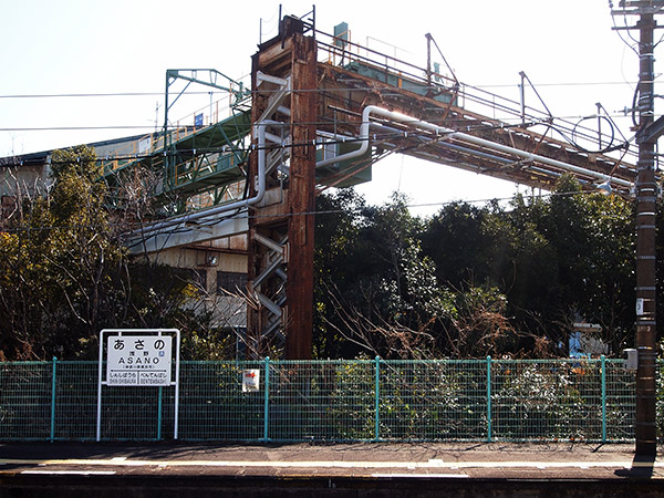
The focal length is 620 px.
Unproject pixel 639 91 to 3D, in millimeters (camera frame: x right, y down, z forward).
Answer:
(5722, -2938, 11641)

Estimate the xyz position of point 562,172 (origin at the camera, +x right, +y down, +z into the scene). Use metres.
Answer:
(8.85, -2.95, 23.97)

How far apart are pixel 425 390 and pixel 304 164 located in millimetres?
6493

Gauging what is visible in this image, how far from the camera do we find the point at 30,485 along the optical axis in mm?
10188

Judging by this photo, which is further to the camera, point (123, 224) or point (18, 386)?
point (123, 224)

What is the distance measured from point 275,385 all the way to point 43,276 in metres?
8.56

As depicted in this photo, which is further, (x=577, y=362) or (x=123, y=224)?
(x=123, y=224)

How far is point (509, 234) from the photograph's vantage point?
21.8 m

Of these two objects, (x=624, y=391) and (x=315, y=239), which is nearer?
(x=624, y=391)

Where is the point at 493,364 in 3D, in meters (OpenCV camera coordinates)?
(3.24, 2.33, 12.58)

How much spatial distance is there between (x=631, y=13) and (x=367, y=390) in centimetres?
866

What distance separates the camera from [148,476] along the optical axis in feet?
32.9

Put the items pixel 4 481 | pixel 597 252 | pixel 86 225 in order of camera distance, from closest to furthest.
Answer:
1. pixel 4 481
2. pixel 86 225
3. pixel 597 252

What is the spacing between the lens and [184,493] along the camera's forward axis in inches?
392

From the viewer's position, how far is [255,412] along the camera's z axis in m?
12.7

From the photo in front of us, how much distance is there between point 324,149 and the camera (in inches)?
794

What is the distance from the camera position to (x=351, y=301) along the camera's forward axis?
21.1 meters

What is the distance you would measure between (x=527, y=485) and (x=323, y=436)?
4.24m

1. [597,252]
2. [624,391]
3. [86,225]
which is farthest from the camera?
[597,252]

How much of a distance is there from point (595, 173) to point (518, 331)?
26.5 feet

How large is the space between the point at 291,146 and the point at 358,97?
12.5 ft

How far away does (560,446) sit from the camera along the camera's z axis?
474 inches

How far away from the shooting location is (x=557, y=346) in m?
17.5
